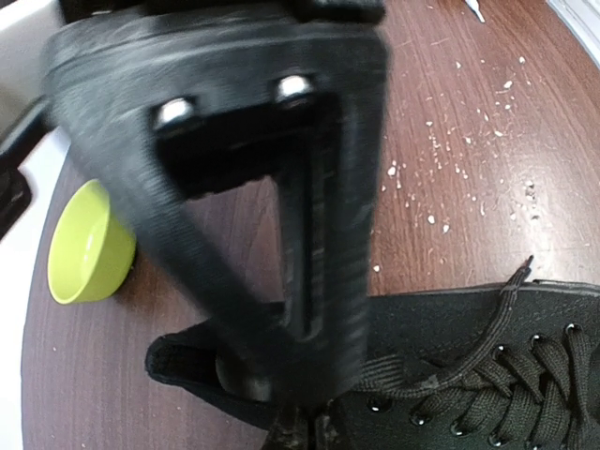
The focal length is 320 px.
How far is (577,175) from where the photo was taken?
0.141 metres

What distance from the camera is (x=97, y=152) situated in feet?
0.122

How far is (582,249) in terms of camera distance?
12.9cm

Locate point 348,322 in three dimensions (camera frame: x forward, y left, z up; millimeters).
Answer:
(61, -8, -18)

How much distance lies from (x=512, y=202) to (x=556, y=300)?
6.9 centimetres

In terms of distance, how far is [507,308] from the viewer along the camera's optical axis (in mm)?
113

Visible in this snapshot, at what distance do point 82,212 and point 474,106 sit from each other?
0.352m

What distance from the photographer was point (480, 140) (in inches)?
6.80

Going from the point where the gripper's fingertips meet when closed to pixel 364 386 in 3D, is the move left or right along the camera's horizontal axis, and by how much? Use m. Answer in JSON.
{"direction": "right", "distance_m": 0.019}

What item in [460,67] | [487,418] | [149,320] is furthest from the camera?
[149,320]

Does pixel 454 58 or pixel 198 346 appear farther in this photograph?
pixel 454 58

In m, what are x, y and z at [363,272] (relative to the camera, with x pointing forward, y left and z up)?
(0.061, -0.011, -0.007)

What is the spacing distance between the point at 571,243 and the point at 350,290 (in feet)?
0.509

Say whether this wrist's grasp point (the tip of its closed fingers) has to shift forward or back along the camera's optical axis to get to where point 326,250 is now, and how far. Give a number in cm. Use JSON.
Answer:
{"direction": "back", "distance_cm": 3.4}

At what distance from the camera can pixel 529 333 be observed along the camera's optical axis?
10.4cm

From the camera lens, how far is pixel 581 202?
0.445ft

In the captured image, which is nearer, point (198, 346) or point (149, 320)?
point (198, 346)

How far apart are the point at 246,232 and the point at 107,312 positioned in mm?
167

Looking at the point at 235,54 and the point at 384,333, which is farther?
the point at 384,333

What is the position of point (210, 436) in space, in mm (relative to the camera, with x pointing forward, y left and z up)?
(173, 65, -134)

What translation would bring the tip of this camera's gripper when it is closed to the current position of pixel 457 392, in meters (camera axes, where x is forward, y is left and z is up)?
(0.001, -0.052, -0.003)

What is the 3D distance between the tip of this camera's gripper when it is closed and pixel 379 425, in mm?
30

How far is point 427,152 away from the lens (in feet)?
0.604

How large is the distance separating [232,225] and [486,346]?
177mm

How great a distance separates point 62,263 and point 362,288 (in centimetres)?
31.2

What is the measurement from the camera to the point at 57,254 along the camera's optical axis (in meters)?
0.242

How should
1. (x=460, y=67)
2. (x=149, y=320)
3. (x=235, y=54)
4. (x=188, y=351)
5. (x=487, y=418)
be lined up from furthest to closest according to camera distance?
1. (x=149, y=320)
2. (x=460, y=67)
3. (x=188, y=351)
4. (x=487, y=418)
5. (x=235, y=54)
